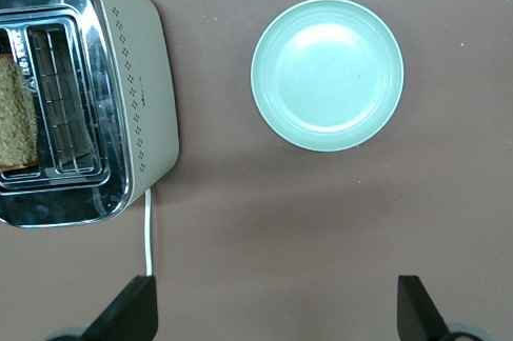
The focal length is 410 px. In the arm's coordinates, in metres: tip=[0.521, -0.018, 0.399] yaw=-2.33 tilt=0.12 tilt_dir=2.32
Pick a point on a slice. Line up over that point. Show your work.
Slice: at (0, 119)
Spot straight below the gripper: (299, 114)
Gap right in the image ≈ -0.268 m
Gap up in the image ≈ 0.032 m
Image right, in the arm's axes = (cos(yaw), sin(yaw)) = (cos(-2.33), sin(-2.33)) = (-0.688, -0.725)
Image up, in the arm's axes = (-sin(yaw), cos(yaw)) = (0.725, -0.688)
Move = gap right × image right + gap up × image up = -0.268 × (-0.688, -0.725) + 0.032 × (0.725, -0.688) = (0.208, 0.172) m
New position = tip + move = (0.521, -0.018) + (0.208, 0.172) = (0.729, 0.154) m
Distance to move = √(0.208² + 0.172²) = 0.270 m
Lined up to begin with (within 0.02 m)? 0.270 ≥ 0.02, so no
